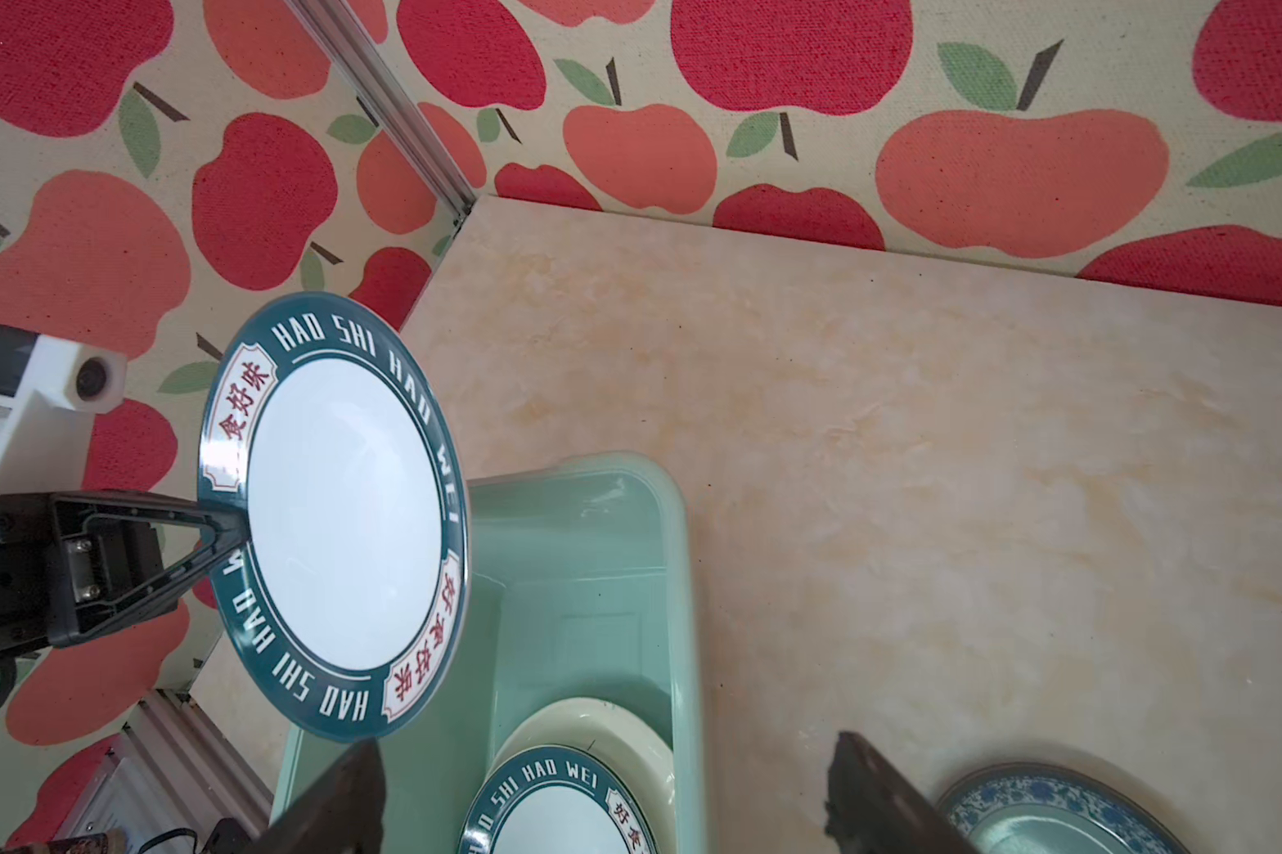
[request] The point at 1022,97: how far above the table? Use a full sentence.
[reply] Measured up from the table, the point at 1022,97 is at 0.134 m.
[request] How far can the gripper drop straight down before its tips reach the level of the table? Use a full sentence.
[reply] To bring its tips level with the table, the hand must descend 0.376 m.
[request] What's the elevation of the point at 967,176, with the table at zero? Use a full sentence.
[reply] The point at 967,176 is 0.068 m above the table.
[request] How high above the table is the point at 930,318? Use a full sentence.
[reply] The point at 930,318 is 0.000 m above the table.
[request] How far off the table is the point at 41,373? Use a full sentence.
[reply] Relative to the table, the height of the point at 41,373 is 0.375 m.
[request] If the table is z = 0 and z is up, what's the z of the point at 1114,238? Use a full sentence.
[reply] Relative to the table, the height of the point at 1114,238 is 0.026 m.
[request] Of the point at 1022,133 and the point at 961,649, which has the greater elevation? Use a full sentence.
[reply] The one that's higher is the point at 1022,133.
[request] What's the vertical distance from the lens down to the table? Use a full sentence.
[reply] The lens's height over the table is 0.477 m.
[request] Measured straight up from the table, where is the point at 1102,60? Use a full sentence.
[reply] Relative to the table, the height of the point at 1102,60 is 0.157 m.
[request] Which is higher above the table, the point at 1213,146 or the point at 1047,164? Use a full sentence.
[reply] The one that's higher is the point at 1213,146.
